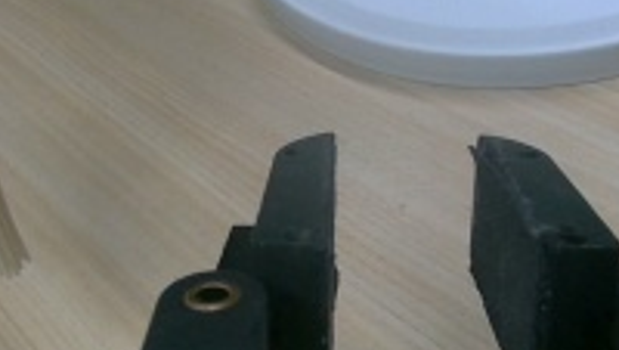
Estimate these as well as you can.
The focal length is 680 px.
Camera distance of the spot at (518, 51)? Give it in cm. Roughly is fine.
17 centimetres.

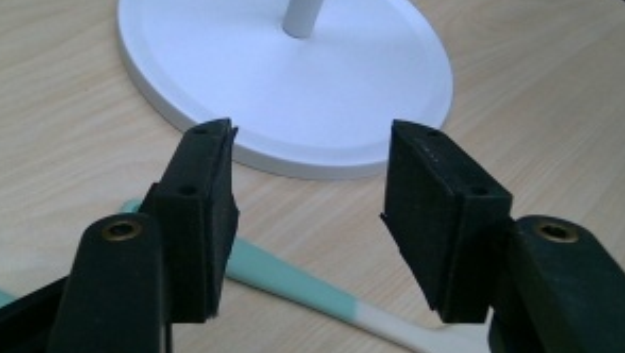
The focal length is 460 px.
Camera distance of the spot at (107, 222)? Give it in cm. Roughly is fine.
7 centimetres.

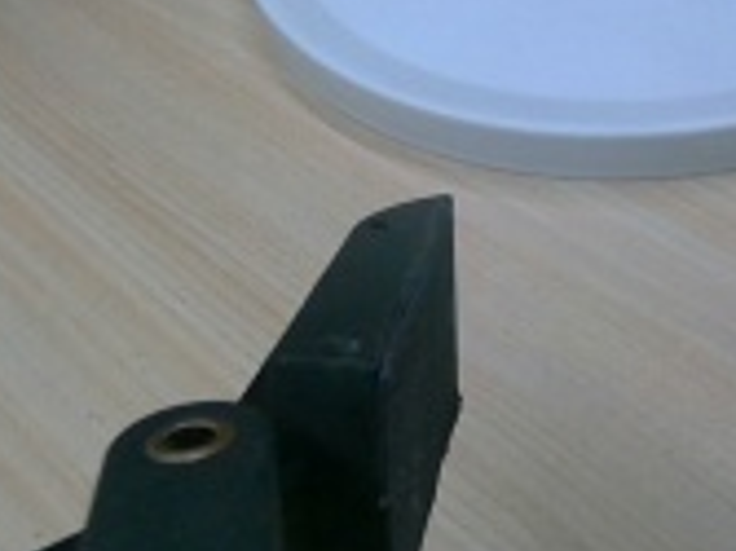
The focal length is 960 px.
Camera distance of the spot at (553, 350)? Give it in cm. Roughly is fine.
17 centimetres.

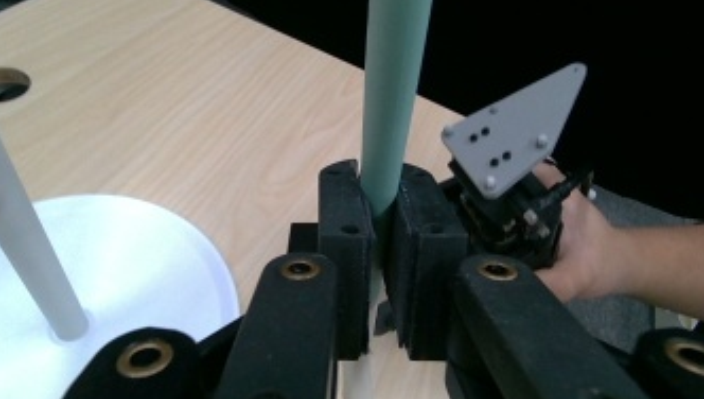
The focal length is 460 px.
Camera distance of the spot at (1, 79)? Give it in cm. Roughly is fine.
42 centimetres.

